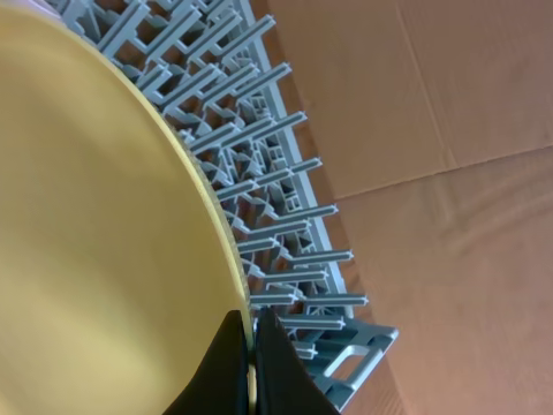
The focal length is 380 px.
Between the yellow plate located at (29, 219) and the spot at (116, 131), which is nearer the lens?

Comparing how far the spot at (116, 131) and the yellow plate located at (29, 219) are from the camera, the nearer is the spot at (116, 131).

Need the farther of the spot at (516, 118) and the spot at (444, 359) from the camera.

Between the spot at (516, 118) and the spot at (444, 359), the one lying at greater depth is the spot at (444, 359).

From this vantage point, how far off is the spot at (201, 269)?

The camera depth at the spot at (201, 269) is 11.6 cm.

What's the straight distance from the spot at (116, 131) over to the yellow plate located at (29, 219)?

The 3D distance between the spot at (116, 131) and the yellow plate located at (29, 219) comes to 5.6 cm.

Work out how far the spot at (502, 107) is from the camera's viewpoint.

The spot at (502, 107) appears at a camera distance of 40.7 cm.

